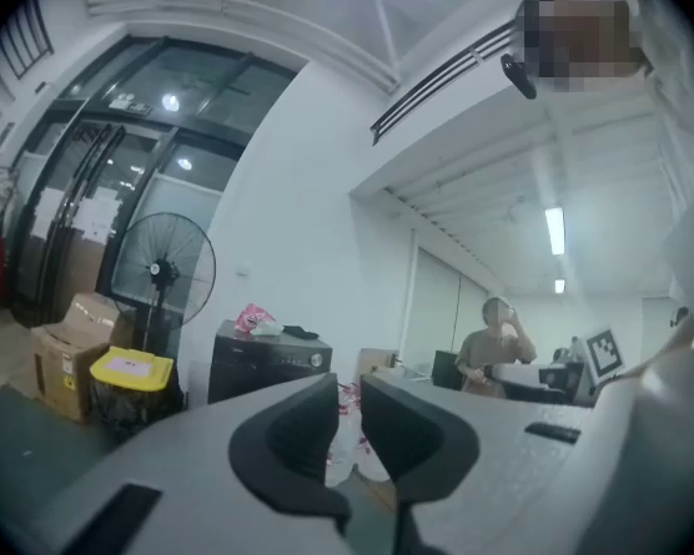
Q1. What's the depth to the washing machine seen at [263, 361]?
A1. 0.8 meters

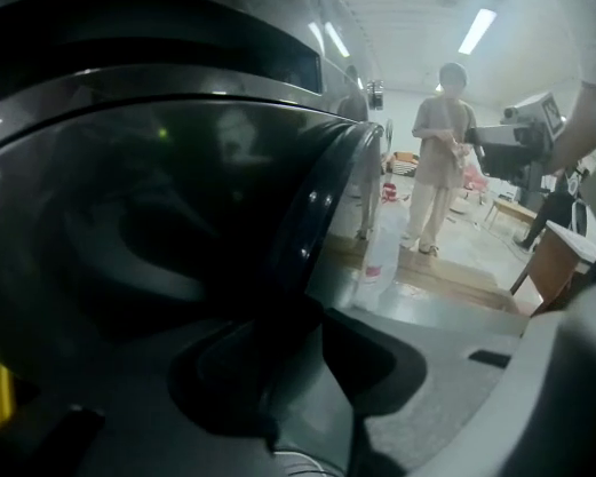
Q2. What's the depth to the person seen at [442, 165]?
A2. 1.1 meters

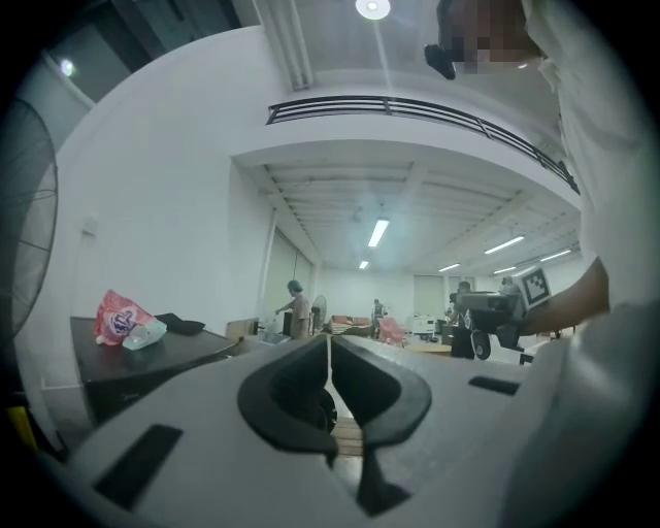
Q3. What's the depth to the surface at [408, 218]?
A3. 2.8 meters

